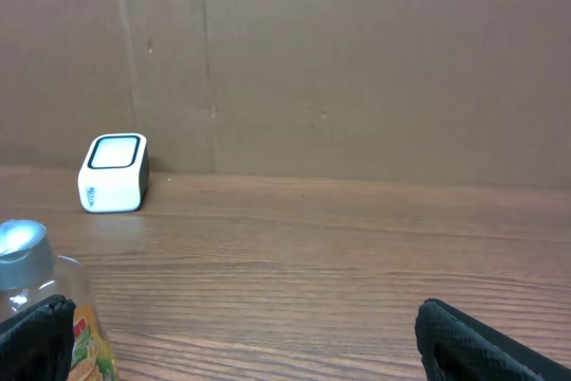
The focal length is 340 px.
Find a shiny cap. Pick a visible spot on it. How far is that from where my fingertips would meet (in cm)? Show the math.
Where the fingertips would meet: at (252, 315), depth ≈ 9.5 cm
Shiny cap: at (15, 254), depth ≈ 17.4 cm
Ahead = object depth − fingertip depth = 17.4 − 9.5 = 7.9 cm
Right of the fingertips ≈ -12.1 cm
Down from the fingertips ≈ -0.1 cm
Total distance = √(ahead² + right² + down²) = √(7.9² + (-12.1)² + (-0.1)²) = 14.5 cm
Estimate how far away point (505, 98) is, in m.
0.530
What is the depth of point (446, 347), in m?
0.081
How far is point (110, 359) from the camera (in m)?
0.242
